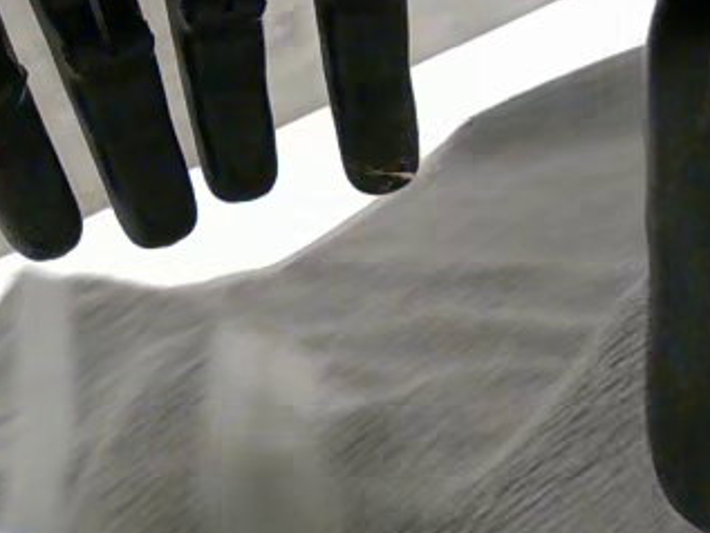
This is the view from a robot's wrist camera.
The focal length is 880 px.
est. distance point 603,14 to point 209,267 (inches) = 20.0
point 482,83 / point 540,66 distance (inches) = 1.9
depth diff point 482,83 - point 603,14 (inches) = -4.6
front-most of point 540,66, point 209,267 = point 209,267
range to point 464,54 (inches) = 32.1
